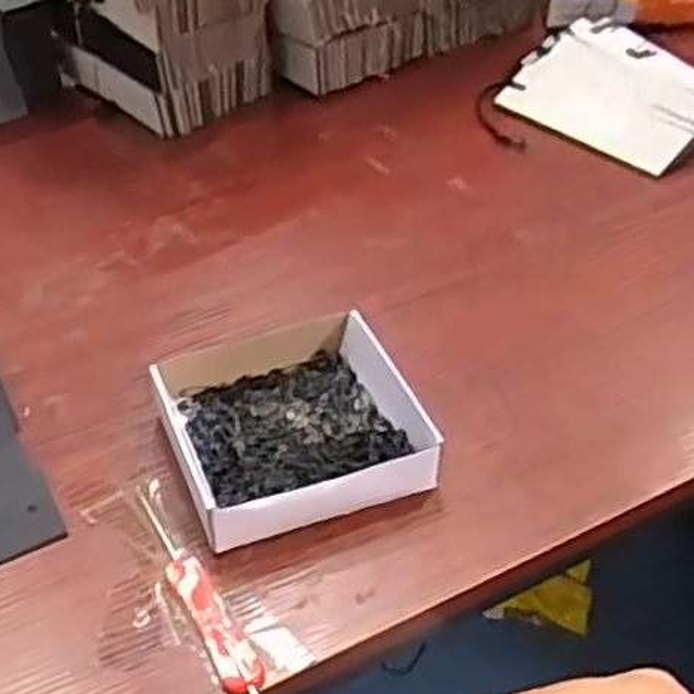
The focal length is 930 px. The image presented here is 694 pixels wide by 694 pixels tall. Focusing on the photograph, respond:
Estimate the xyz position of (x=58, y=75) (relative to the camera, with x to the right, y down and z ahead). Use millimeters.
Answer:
(-216, -200, 695)

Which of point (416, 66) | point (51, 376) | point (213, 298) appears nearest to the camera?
point (51, 376)

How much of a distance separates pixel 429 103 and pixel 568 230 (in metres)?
0.17

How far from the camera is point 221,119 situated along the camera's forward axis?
0.67m

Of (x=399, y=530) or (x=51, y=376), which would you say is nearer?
(x=399, y=530)

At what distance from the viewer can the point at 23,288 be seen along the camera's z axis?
53.0 cm

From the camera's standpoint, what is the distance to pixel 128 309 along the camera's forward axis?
51.0 centimetres

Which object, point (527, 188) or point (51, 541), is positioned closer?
point (51, 541)

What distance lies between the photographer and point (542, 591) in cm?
118.2

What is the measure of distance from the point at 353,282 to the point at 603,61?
0.867ft

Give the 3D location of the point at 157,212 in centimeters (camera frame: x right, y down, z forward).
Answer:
(-12.1, -8.4, 59.0)

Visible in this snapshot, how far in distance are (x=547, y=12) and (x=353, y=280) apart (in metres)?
0.33

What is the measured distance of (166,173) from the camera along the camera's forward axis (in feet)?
2.06

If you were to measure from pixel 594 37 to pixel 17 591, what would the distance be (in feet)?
1.80

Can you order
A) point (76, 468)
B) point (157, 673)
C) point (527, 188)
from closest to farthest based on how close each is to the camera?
point (157, 673) < point (76, 468) < point (527, 188)

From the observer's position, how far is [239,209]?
591 mm

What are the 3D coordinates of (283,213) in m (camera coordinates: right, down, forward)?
(-0.042, -0.081, 0.590)

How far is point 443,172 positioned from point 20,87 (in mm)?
311

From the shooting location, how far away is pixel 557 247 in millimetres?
558

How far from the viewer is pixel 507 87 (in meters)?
0.68

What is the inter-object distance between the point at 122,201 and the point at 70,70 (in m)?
0.16

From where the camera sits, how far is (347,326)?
0.46m

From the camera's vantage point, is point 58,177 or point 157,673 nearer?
point 157,673
